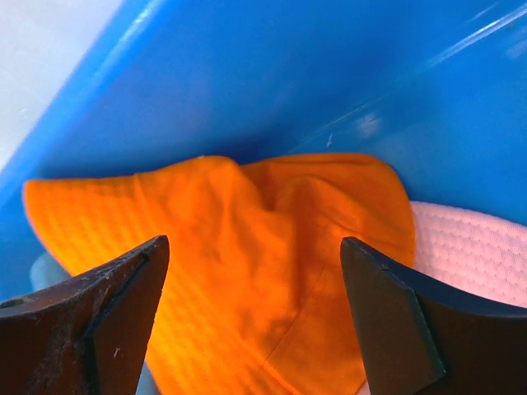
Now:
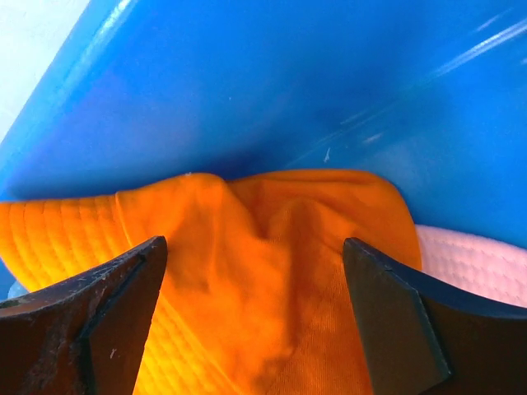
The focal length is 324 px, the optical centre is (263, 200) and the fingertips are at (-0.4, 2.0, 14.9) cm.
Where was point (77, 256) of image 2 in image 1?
[102, 228]
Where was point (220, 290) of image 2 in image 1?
[231, 260]
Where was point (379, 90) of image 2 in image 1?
[375, 80]
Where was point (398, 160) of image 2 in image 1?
[393, 144]
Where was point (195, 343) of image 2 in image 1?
[208, 308]
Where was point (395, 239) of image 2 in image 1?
[391, 214]
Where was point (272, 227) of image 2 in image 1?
[279, 206]
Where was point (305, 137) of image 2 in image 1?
[308, 124]
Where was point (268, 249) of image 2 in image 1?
[274, 223]
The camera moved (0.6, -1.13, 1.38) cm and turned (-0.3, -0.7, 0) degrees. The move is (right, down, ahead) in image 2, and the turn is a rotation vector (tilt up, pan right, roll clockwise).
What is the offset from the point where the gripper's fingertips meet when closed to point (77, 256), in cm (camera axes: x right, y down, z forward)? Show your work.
Match in image 1: (102, 228)
Lens distortion: small
With the camera's turn undone = (102, 228) rotated by (0.3, 0.7, 0) degrees = (107, 226)
Shift in x = 107 - 77 = 30 px
Pixels from centre = 107 - 263 = -156 px
Depth = (focal length * move right - pixels from centre * move ahead) / shift = (324 * 0.6 - (-156) * 1.38) / 30 = (194.4 - (-215.28)) / 30 = 409.68 / 30 = 13.7 cm
Right of the camera = (x - centre x) * depth / focal length = (77 - 263) * 13.7 / 324 = -7.9 cm
Down from the camera = (y - centre y) * depth / focal length = (256 - 200) * 13.7 / 324 = 2.4 cm
Offset = (right, down, depth) - fingertips = (-7.9, 2.4, 13.7) - (-0.4, 2.0, 14.9) = (-7.5, 0.4, -1.2) cm
Between the fingers? no
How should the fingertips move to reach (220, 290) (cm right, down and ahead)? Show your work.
Match in image 1: (231, 260)
Lens distortion: small
With the camera's turn undone = (231, 260) rotated by (0.3, 0.7, 0) degrees = (235, 258)
Shift in y = 258 - 290 = -32 px
Pixels from centre = 258 - 200 = 58 px
Depth = (focal length * move down - pixels from centre * move ahead) / shift = (324 * (-1.13) - 58 * 1.38) / (-32) = (-366.12 - 80.04) / (-32) = -446.16 / (-32) = 13.9 cm
Right of the camera = (x - centre x) * depth / focal length = (220 - 263) * 13.9 / 324 = -1.8 cm
Down from the camera = (y - centre y) * depth / focal length = (290 - 200) * 13.9 / 324 = 3.9 cm
Offset = (right, down, depth) - fingertips = (-1.8, 3.9, 13.9) - (-0.4, 2.0, 14.9) = (-1.4, 1.9, -1.0) cm
Between the fingers? yes
